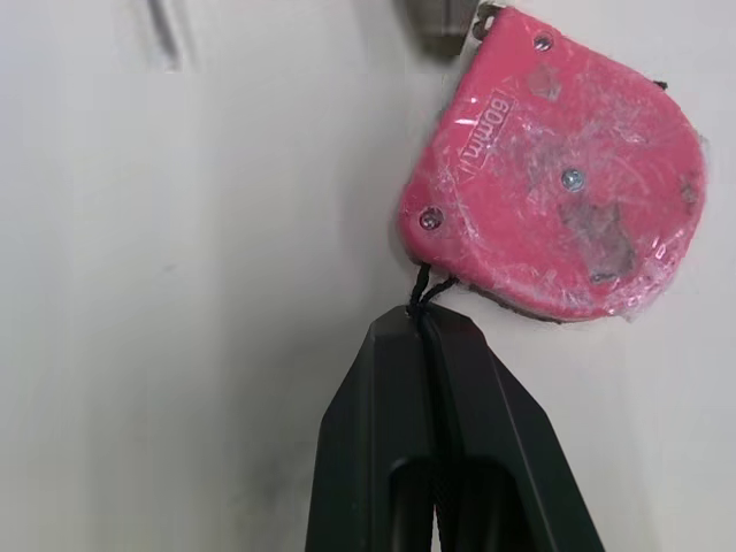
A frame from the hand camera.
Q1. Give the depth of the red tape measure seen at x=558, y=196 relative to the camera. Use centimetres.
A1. 9.1 centimetres

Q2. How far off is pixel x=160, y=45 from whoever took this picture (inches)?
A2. 4.4 inches

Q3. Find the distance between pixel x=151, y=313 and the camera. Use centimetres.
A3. 10.2 centimetres

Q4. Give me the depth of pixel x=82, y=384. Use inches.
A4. 3.9 inches

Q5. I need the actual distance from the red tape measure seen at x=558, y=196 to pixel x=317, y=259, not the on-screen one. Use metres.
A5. 0.053 metres

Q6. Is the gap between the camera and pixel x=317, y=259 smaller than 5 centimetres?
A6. no

